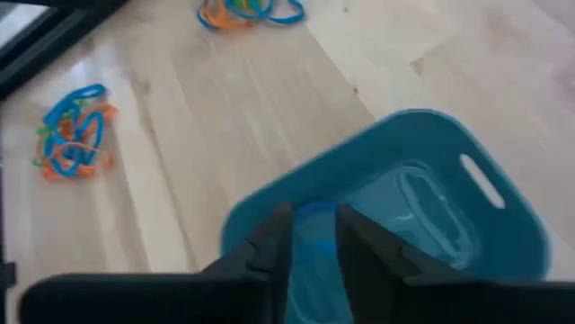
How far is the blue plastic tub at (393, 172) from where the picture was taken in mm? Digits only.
207

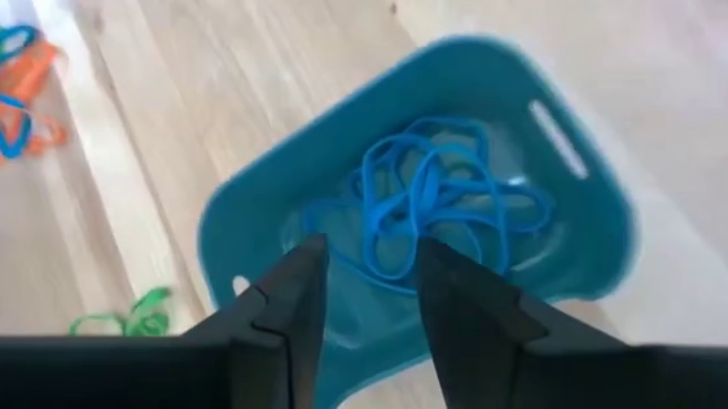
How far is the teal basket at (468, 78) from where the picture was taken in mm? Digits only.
171

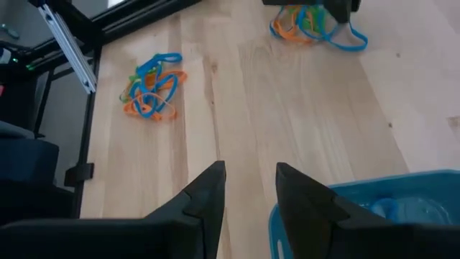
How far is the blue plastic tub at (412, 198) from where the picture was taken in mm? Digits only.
203

